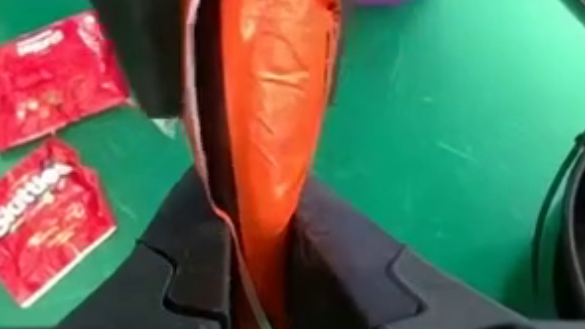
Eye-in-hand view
the surface at (32, 28) range from camera: 42 cm
the surface at (558, 268) range from camera: 27 cm
the surface at (391, 246) range from camera: 8 cm
the red-orange packet at pixel (266, 115) range from camera: 8 cm
the surface at (490, 282) range from camera: 38 cm
the surface at (518, 32) range from camera: 46 cm
camera range to the surface at (459, 32): 45 cm
